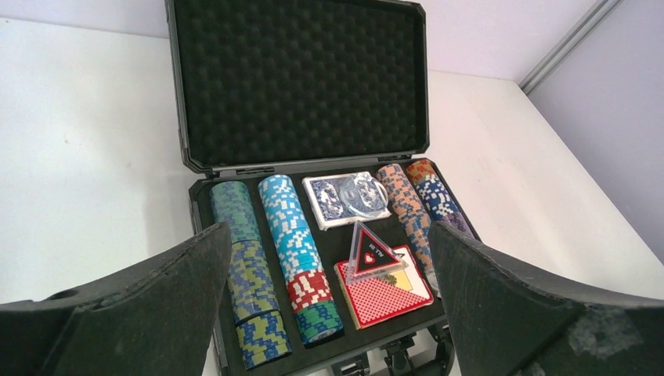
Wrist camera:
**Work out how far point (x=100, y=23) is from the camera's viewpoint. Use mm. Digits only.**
495

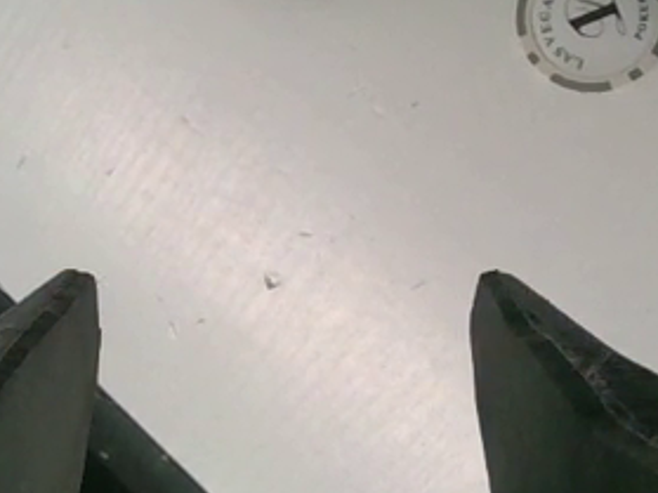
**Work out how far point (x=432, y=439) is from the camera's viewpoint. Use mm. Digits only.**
302

